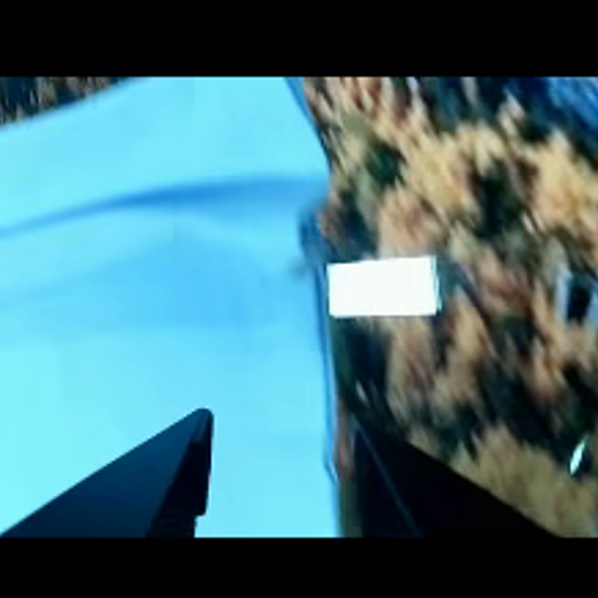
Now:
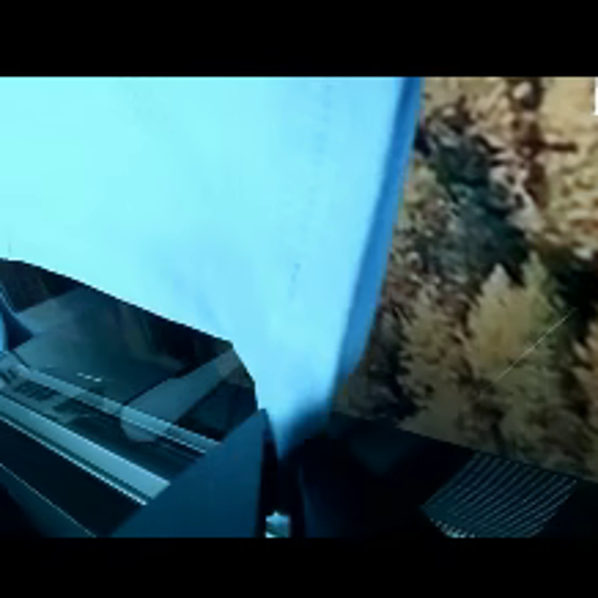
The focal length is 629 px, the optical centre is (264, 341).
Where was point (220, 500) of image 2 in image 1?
on the gripper
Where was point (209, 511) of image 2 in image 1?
on the gripper
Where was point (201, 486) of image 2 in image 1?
on the gripper
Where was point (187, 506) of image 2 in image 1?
on the gripper
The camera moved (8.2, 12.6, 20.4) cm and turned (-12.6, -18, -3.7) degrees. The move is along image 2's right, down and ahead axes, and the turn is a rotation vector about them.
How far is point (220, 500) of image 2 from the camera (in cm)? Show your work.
In image 1: it moves with the camera, so can't triangulate
Depth ≈ 10.7 cm
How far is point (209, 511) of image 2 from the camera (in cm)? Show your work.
In image 1: it moves with the camera, so can't triangulate
Depth ≈ 10.3 cm
